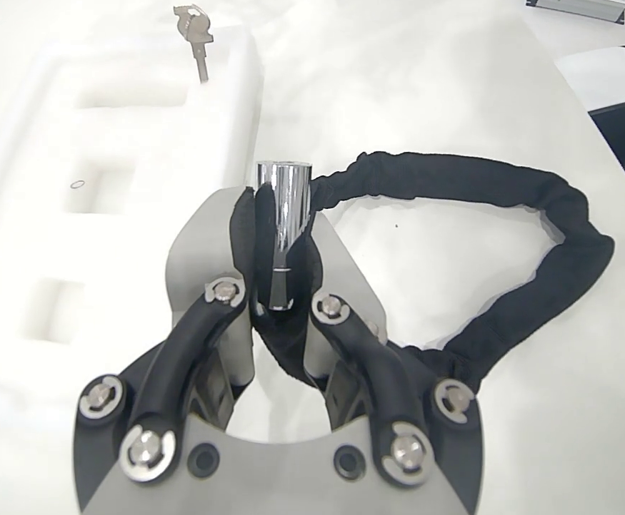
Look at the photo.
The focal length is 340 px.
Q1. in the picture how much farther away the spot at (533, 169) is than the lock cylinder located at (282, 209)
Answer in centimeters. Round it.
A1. I'd say 13 cm.

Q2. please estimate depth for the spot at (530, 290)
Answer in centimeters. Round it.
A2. Approximately 21 cm.

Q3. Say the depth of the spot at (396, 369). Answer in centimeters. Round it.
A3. Approximately 8 cm.

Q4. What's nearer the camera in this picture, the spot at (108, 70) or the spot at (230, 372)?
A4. The spot at (230, 372) is closer.

